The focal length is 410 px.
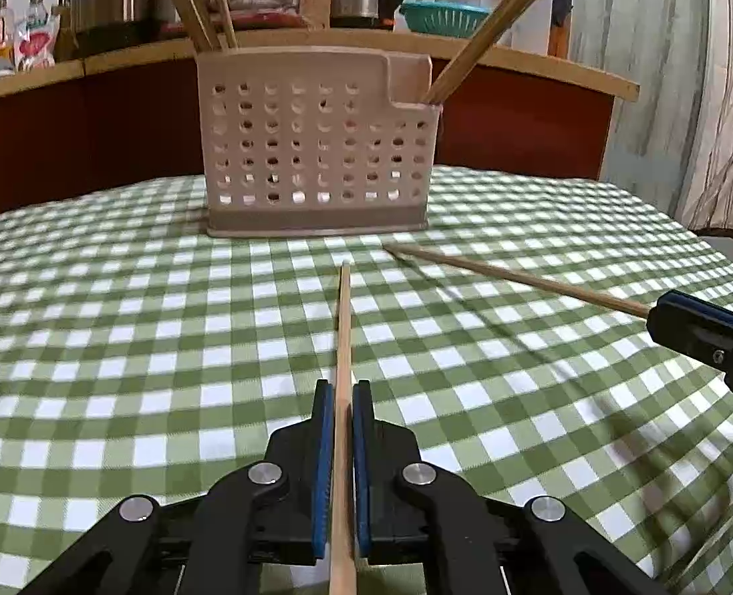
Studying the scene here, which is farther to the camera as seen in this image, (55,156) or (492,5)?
(492,5)

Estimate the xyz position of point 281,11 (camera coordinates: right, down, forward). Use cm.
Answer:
(-18.5, -65.5, 76.4)

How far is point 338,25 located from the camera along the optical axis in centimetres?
77.0

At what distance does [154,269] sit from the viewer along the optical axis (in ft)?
0.872

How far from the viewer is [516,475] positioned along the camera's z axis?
0.150 meters

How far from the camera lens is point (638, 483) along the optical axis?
142mm

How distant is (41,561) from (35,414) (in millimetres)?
79

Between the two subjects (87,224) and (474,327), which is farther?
(87,224)

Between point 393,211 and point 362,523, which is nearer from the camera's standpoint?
point 362,523

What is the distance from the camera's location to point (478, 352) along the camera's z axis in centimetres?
21.5

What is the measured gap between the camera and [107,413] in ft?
0.512

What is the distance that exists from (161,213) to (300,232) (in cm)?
15.1

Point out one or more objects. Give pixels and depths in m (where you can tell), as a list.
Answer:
- green checked tablecloth (75,368): 0.176 m
- beige perforated utensil basket (317,161): 0.290 m
- wooden chopstick (343,330)

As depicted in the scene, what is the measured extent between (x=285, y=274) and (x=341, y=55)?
0.156 metres

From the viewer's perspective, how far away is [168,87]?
26.34 inches

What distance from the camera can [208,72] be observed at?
239mm

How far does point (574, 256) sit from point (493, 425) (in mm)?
223

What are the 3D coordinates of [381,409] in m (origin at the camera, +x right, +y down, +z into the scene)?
(0.007, 0.049, 0.177)
